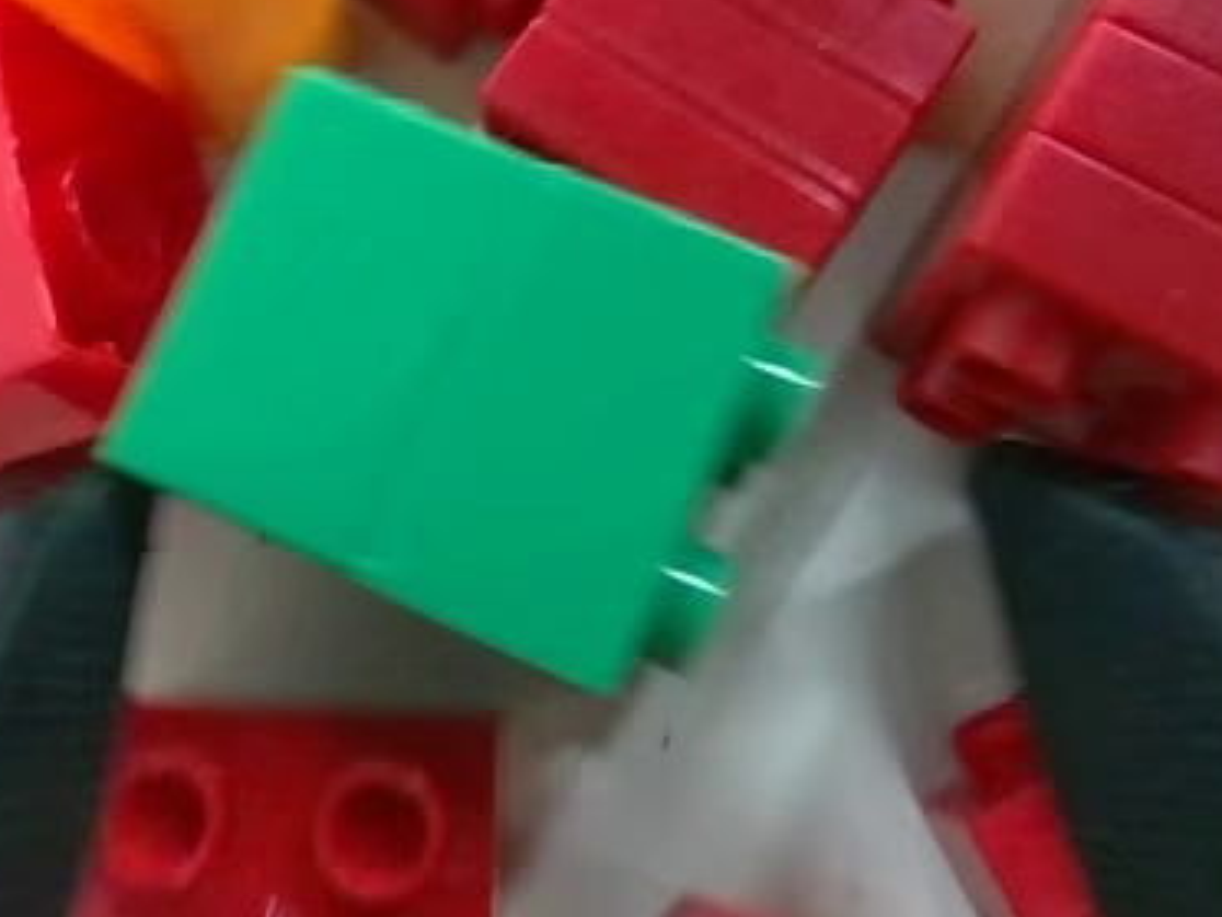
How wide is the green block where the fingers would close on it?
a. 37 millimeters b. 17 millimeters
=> a
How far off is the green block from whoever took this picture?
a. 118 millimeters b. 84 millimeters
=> b
